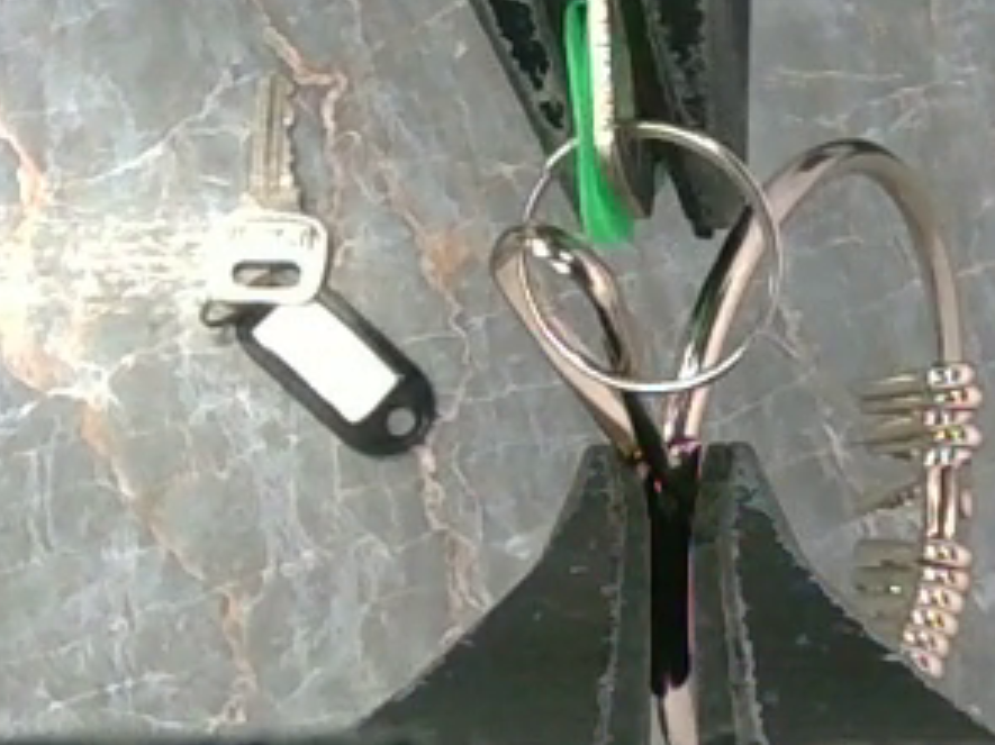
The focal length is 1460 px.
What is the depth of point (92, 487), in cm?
29.6
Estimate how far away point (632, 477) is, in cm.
13.2
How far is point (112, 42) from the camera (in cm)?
31.7
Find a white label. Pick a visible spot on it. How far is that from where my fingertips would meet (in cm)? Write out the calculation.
Where the fingertips would meet: at (679, 472), depth ≈ 15.0 cm
White label: at (308, 338), depth ≈ 30.7 cm
Ahead = object depth − fingertip depth = 30.7 − 15.0 = 15.7 cm
Right of the fingertips ≈ -8.0 cm
Down from the fingertips ≈ -1.0 cm
Straight-line distance = √(ahead² + right² + down²) = √(15.7² + (-8.0)² + (-1.0)²) = 17.6 cm
